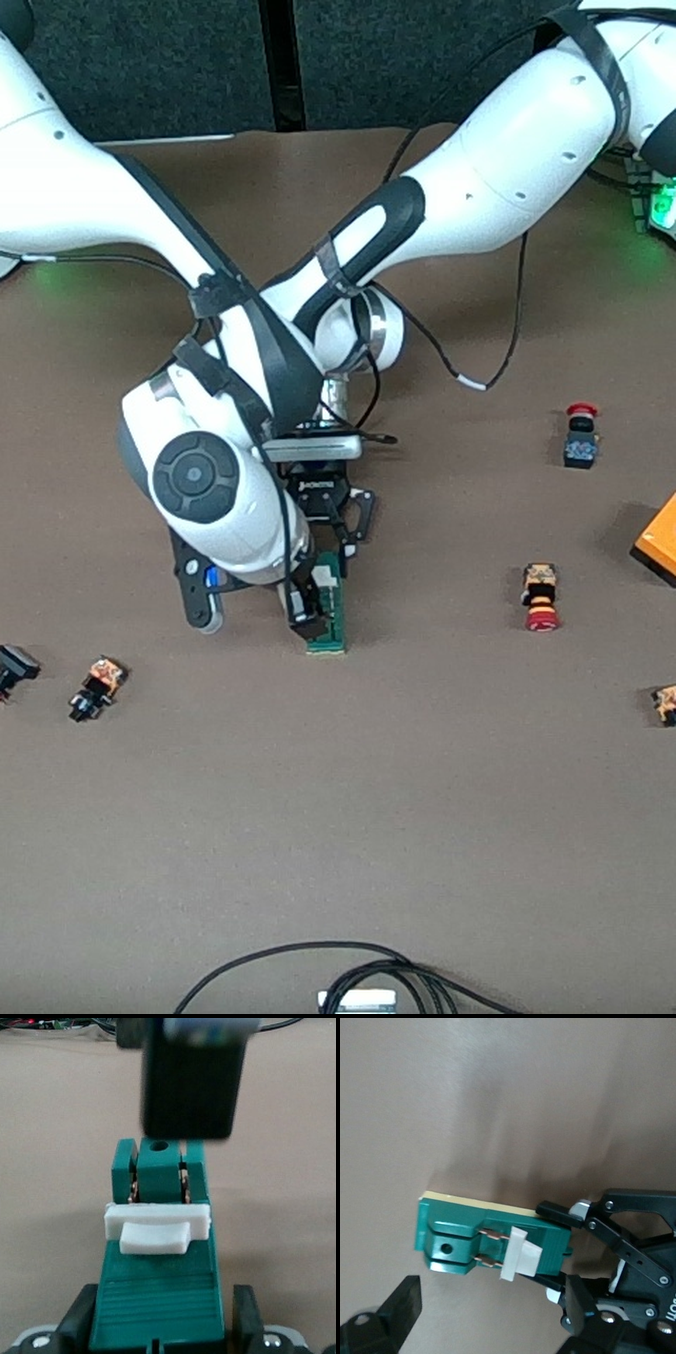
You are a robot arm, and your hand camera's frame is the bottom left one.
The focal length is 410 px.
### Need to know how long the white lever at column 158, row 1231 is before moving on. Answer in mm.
I'd put the white lever at column 158, row 1231 at 38 millimeters.

